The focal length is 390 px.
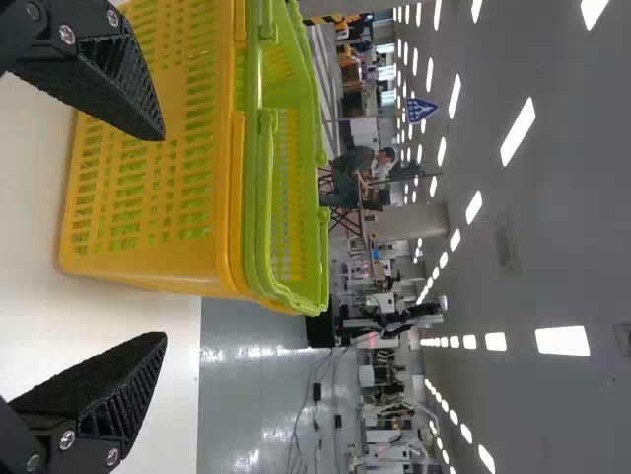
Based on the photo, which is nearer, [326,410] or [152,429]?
[152,429]

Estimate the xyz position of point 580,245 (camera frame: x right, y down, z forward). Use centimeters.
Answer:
(234.3, 9.6, 346.8)

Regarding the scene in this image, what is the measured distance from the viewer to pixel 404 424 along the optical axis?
817.3 cm

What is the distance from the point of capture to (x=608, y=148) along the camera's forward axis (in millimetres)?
2947

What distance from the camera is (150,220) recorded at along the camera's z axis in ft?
1.039

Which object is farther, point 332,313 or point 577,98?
point 332,313

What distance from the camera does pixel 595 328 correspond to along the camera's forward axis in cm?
334.0

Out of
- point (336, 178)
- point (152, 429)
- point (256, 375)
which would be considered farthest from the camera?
point (336, 178)

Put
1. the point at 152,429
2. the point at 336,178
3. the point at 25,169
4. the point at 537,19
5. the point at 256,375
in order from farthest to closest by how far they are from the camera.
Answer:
the point at 336,178 > the point at 537,19 > the point at 256,375 > the point at 152,429 > the point at 25,169

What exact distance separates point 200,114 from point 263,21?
0.097 meters

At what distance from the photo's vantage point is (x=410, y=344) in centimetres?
837.5

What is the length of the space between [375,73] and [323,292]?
8.625 metres

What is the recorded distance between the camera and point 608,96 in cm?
289.2

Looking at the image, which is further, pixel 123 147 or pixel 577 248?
pixel 577 248

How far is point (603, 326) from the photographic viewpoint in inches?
125.99

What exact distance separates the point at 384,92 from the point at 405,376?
6.119 m

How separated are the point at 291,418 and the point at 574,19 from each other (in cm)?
428.2

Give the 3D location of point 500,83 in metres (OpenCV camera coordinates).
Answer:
(2.369, -1.990, 5.065)

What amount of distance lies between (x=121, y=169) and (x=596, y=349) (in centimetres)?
410.2

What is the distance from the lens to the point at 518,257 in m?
4.983

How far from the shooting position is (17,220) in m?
0.316

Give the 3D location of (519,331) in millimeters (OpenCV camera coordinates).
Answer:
(2637, 1282, 5113)

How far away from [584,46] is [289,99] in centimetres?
366.0
